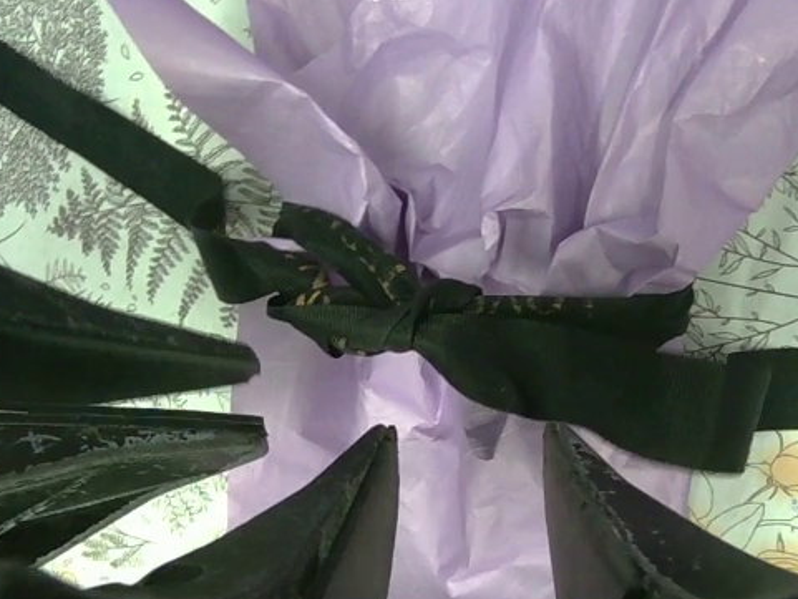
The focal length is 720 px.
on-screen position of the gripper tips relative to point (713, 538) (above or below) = above
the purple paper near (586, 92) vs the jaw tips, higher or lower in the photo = higher
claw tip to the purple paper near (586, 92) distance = 102 millimeters
